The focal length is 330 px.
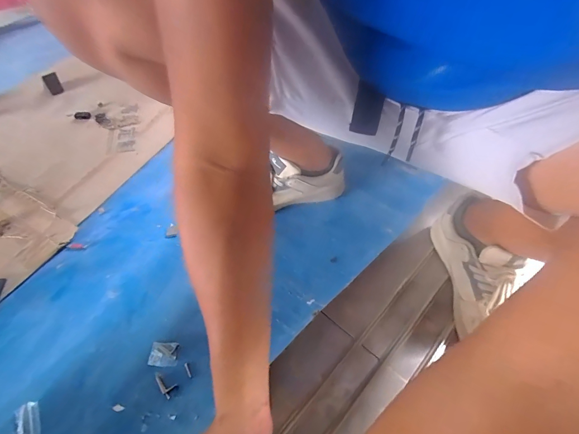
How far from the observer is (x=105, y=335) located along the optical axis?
0.49 meters

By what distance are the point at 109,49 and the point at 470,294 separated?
55.1 centimetres

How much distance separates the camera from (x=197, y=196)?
0.982 feet

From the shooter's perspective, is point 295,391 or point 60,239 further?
point 60,239

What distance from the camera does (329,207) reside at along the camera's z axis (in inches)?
27.34

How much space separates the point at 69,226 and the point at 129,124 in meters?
0.33

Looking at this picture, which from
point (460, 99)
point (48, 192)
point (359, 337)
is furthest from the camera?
point (48, 192)

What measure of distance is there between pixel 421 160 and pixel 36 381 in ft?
2.03

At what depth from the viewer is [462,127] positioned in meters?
0.38

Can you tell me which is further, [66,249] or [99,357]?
[66,249]

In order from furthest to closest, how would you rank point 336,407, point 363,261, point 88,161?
point 88,161 > point 363,261 > point 336,407

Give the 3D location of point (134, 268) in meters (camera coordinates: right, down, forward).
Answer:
(-0.278, 0.093, 0.565)

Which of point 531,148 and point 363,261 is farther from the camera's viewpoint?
point 363,261

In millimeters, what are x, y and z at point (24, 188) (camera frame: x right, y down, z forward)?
(-577, -63, 661)

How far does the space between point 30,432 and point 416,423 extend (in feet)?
1.58

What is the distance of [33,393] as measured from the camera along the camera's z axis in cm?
43.0

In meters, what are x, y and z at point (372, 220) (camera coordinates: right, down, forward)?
(0.156, 0.006, 0.658)

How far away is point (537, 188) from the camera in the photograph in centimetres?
32.7

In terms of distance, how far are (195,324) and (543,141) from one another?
0.48 meters

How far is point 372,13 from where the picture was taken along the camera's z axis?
0.28 meters

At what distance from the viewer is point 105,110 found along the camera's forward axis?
84.6 cm

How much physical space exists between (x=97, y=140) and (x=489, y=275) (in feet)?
2.75

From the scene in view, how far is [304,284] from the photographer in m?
0.55
